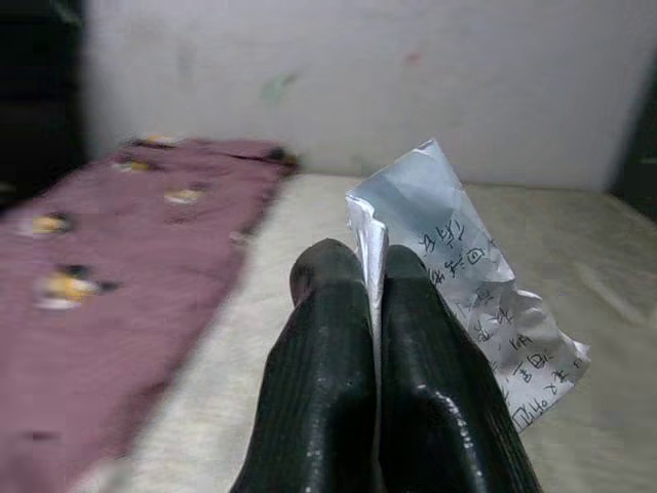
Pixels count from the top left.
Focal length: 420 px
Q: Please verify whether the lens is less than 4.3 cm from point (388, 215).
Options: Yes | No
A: No
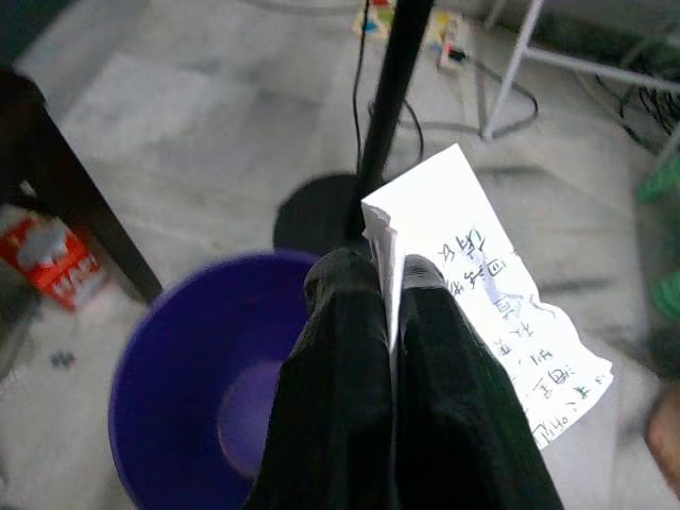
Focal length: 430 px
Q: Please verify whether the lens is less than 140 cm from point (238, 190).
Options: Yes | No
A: Yes
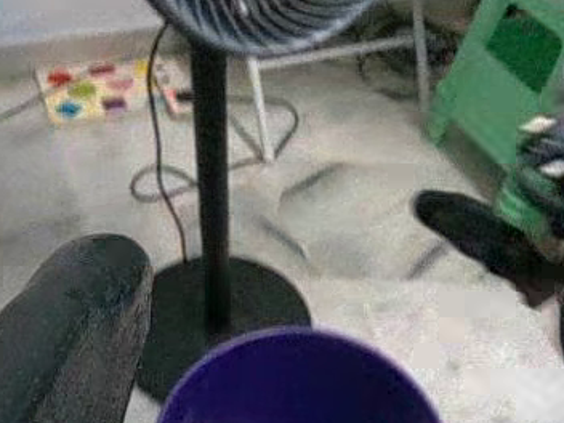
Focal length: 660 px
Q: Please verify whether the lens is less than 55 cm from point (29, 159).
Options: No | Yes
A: No
